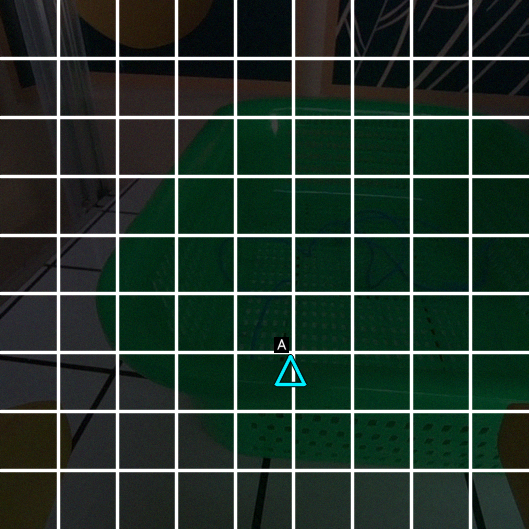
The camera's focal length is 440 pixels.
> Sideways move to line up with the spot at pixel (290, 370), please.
Right 3 millimetres.
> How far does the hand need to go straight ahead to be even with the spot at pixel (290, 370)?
42 millimetres.
